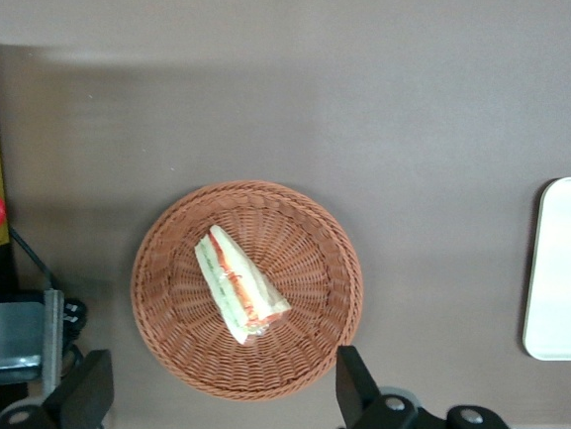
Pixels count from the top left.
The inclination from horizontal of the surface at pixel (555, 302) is 0 degrees.
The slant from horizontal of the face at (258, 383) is 47 degrees.
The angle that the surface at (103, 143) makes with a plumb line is 90 degrees.
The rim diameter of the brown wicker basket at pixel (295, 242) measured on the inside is 0.27 meters.
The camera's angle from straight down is 8 degrees.
